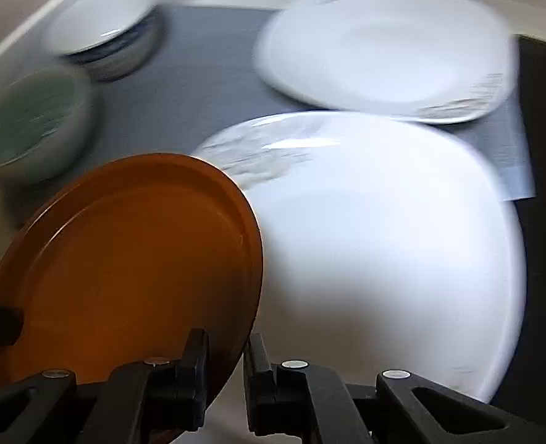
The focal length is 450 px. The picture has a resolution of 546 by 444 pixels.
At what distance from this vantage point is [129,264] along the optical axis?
18.3 cm

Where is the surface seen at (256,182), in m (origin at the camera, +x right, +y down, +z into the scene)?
(-0.011, -0.026, 0.303)

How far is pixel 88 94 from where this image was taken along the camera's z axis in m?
0.34

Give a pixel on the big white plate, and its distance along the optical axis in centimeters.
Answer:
[393, 255], 26.7 centimeters

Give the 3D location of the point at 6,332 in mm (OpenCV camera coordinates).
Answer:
(-114, 47, 168)

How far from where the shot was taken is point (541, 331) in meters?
0.22

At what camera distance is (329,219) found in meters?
0.29

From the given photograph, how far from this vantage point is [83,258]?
0.19m

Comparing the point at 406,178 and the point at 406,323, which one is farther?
the point at 406,178

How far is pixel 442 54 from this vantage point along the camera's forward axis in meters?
0.37

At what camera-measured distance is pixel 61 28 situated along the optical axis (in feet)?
1.32

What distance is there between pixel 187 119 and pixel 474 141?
219mm

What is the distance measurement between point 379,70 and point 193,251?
10.47 inches

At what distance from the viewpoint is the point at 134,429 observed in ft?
0.22

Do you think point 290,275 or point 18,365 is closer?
point 18,365

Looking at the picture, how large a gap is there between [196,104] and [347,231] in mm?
170

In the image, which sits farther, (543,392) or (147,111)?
(147,111)

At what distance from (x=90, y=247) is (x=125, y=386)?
0.12 metres
